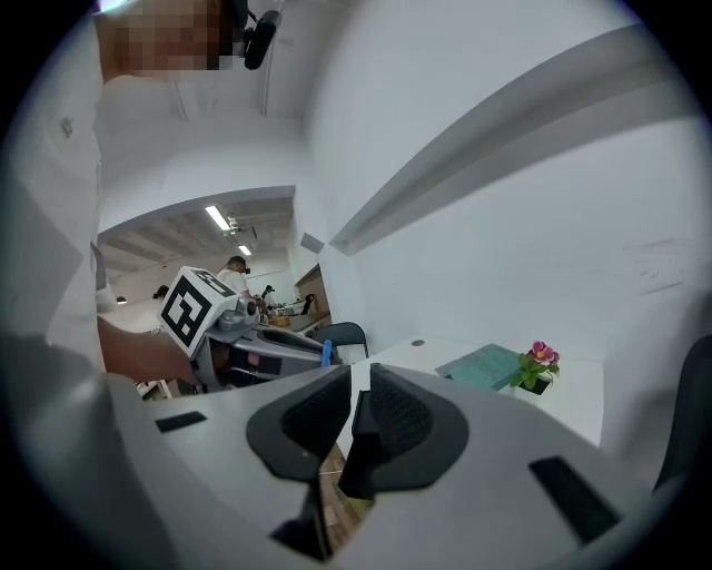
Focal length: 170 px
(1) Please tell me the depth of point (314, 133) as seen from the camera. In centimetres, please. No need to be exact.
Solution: 115cm
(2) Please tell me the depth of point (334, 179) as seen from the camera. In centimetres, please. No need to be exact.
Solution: 101cm
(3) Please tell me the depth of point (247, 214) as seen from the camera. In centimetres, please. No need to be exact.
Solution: 266cm
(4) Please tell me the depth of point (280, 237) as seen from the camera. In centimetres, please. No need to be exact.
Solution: 416cm
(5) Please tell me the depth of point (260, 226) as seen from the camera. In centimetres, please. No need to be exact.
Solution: 322cm
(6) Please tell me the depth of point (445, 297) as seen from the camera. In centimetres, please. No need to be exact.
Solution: 67cm
